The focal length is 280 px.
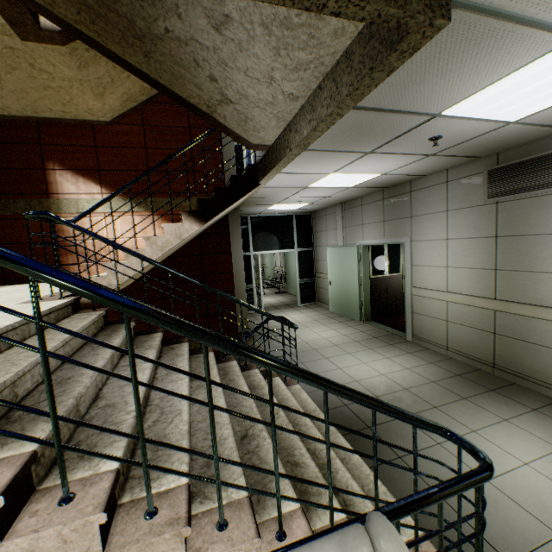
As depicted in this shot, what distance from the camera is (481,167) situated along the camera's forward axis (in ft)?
13.6

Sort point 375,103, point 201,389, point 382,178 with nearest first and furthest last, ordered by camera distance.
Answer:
point 375,103
point 201,389
point 382,178

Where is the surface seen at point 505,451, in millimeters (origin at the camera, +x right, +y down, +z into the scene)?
(2292, 1750, 2752)

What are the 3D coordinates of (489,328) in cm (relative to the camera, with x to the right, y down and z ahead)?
(331, 81, 428)

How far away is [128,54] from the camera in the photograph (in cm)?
293

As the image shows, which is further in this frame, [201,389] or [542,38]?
[201,389]

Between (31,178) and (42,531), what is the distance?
6987 millimetres

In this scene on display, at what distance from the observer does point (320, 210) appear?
30.1 feet

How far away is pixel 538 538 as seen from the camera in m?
1.96

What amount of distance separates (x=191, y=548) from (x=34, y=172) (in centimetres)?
727

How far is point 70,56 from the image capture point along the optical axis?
392 centimetres

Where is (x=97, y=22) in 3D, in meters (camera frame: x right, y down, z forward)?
(-1.72, -2.44, 2.66)

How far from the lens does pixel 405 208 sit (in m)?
5.66

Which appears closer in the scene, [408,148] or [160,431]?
[160,431]

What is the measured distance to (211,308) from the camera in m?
7.04

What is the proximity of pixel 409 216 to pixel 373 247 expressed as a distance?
204 cm

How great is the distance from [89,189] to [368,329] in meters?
7.17

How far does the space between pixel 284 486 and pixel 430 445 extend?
203 centimetres

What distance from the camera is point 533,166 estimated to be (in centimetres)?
353

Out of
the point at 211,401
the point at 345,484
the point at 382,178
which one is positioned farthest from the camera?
the point at 382,178

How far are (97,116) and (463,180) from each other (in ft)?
22.9

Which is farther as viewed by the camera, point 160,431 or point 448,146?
point 448,146

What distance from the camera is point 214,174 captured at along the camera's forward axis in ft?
22.3
